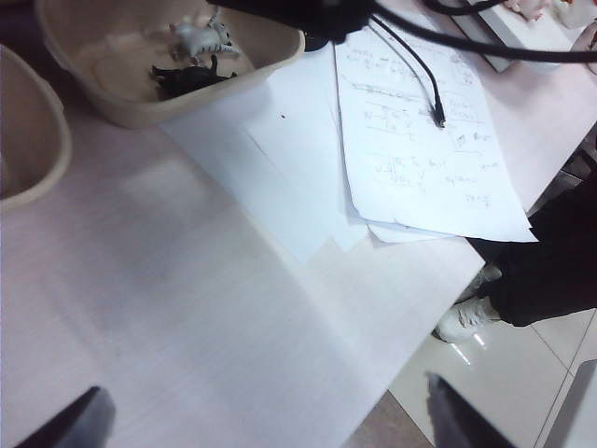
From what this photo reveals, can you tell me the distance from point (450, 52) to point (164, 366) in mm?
492

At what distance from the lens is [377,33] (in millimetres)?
485

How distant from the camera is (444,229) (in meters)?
0.40

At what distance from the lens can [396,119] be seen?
0.44 meters

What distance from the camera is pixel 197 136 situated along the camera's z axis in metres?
0.33

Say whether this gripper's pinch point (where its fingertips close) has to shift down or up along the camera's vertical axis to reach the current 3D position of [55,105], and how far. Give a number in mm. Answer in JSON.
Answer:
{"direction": "up", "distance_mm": 105}

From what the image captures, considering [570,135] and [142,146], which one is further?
[570,135]

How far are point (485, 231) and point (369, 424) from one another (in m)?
0.79

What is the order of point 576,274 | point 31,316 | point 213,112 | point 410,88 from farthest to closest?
point 576,274, point 410,88, point 213,112, point 31,316

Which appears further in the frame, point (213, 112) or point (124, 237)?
point (213, 112)

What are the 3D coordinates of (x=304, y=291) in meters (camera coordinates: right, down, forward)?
(-0.001, 0.049, 0.313)

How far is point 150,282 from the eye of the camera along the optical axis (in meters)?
0.27

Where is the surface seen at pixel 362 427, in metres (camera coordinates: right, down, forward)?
(0.136, 0.491, 1.036)

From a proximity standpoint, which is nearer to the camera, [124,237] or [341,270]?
[124,237]

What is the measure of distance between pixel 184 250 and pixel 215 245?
0.070ft

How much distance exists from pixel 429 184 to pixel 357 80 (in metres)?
0.13

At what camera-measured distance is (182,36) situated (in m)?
0.35

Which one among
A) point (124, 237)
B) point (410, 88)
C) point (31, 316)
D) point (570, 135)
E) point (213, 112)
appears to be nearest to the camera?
point (31, 316)

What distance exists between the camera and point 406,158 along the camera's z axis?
420 millimetres

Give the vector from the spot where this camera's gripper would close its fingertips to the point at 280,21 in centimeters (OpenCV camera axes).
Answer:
(-0.4, -14.1, 12.1)

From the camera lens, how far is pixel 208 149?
327 mm

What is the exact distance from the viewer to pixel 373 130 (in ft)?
1.37

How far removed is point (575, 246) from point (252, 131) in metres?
0.94

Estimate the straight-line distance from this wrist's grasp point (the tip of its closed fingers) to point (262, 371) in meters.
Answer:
0.19

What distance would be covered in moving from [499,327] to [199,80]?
1.33 metres

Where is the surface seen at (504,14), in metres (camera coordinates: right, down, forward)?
(0.244, -0.260, 0.524)

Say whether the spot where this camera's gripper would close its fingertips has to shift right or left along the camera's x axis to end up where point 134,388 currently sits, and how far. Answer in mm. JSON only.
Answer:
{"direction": "left", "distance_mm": 88}
